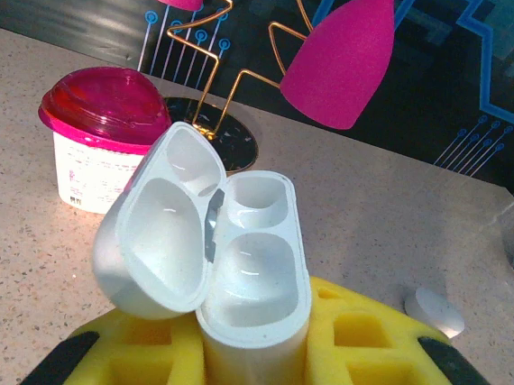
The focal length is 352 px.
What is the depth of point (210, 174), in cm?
9.6
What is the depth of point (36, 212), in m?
0.297
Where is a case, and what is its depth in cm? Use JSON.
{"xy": [256, 286], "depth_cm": 7.1}
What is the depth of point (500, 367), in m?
0.376
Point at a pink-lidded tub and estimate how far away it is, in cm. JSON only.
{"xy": [98, 146], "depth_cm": 25.3}
